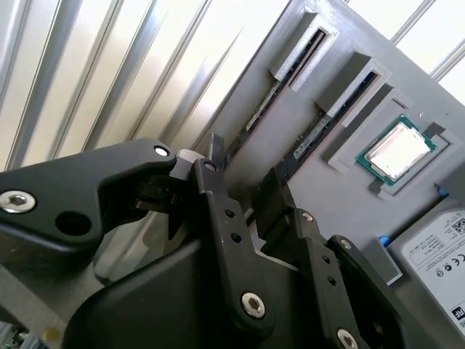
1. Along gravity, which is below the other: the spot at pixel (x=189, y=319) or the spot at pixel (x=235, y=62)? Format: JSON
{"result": "spot at pixel (x=235, y=62)"}
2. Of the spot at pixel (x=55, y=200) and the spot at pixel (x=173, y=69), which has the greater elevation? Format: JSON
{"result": "spot at pixel (x=55, y=200)"}
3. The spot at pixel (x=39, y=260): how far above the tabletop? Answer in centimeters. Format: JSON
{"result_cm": 13.7}
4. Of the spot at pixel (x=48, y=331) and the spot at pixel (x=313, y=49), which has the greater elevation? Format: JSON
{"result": "spot at pixel (x=48, y=331)"}
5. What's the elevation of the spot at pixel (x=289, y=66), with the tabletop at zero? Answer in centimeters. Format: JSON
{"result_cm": 2.7}
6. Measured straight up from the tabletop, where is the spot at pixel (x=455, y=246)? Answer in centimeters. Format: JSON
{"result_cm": 3.6}
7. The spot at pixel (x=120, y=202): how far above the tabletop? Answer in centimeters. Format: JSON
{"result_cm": 9.8}
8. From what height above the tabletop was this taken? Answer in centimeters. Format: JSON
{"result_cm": 17.7}
